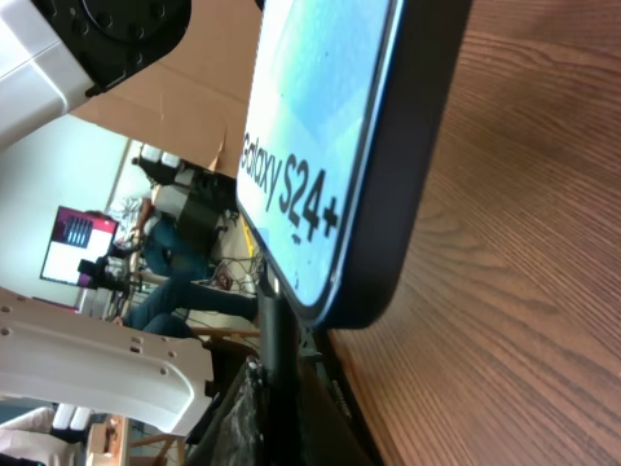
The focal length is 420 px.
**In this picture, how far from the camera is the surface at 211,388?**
0.333 meters

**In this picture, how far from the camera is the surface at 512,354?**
0.302 meters

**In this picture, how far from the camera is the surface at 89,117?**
0.743 meters

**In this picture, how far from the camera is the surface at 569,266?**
0.287 meters

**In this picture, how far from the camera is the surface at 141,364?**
0.309 meters

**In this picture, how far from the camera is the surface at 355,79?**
0.045 meters

